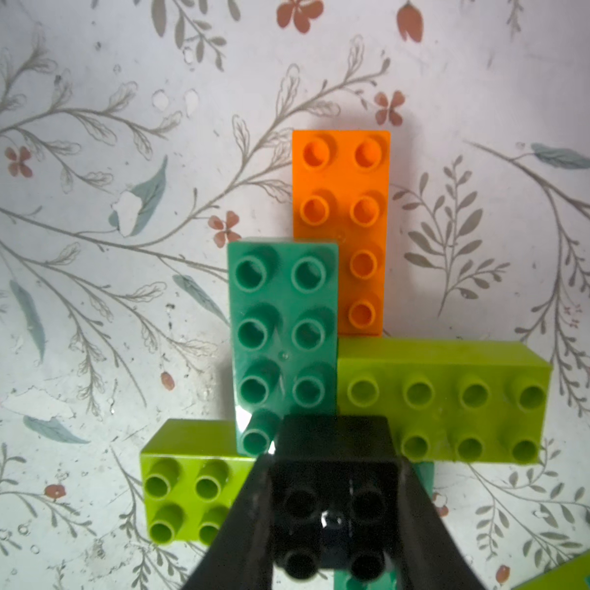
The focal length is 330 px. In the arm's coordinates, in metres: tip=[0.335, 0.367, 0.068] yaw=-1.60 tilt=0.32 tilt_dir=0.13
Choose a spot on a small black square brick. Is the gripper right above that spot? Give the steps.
Small black square brick: at (333, 531)
Spot straight below the gripper: (336, 476)
Gap right in the image ≈ 0.000 m
Gap up in the image ≈ -0.002 m
Image right, in the arm's axes = (cos(yaw), sin(yaw)) = (cos(-1.60), sin(-1.60)) = (-0.029, -1.000)
Image up, in the arm's axes = (-sin(yaw), cos(yaw)) = (1.000, -0.029)
Move = gap right × image right + gap up × image up = 0.000 × (-0.029, -1.000) + (-0.002) × (1.000, -0.029) = (-0.002, 0.000) m
New position = tip + move = (0.335, 0.367) + (-0.002, 0.000) = (0.333, 0.367) m
Length of the move = √((-0.002)² + 0.000²) = 0.002 m
Lined up (within 0.02 m)? 0.002 < 0.02, so yes
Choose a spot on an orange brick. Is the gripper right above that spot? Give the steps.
Orange brick: at (340, 204)
Spot straight below the gripper: (336, 476)
Gap right in the image ≈ 0.000 m
Gap up in the image ≈ 0.073 m
Image right, in the arm's axes = (cos(yaw), sin(yaw)) = (cos(-1.60), sin(-1.60)) = (-0.029, -1.000)
Image up, in the arm's axes = (-sin(yaw), cos(yaw)) = (1.000, -0.029)
Move = gap right × image right + gap up × image up = 0.000 × (-0.029, -1.000) + 0.073 × (1.000, -0.029) = (0.073, -0.002) m
New position = tip + move = (0.335, 0.367) + (0.073, -0.002) = (0.408, 0.365) m
Length of the move = √(0.073² + (-0.002)²) = 0.073 m
Lined up (within 0.02 m)? 0.073 ≥ 0.02, so no
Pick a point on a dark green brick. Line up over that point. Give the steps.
Dark green brick: at (281, 327)
Spot straight below the gripper: (336, 476)
Gap right in the image ≈ -0.016 m
Gap up in the image ≈ 0.040 m
Image right, in the arm's axes = (cos(yaw), sin(yaw)) = (cos(-1.60), sin(-1.60)) = (-0.029, -1.000)
Image up, in the arm's axes = (-sin(yaw), cos(yaw)) = (1.000, -0.029)
Move = gap right × image right + gap up × image up = -0.016 × (-0.029, -1.000) + 0.040 × (1.000, -0.029) = (0.040, 0.015) m
New position = tip + move = (0.335, 0.367) + (0.040, 0.015) = (0.375, 0.382) m
Length of the move = √(0.040² + 0.015²) = 0.043 m
Lined up already (within 0.02 m)? 0.043 ≥ 0.02, so no
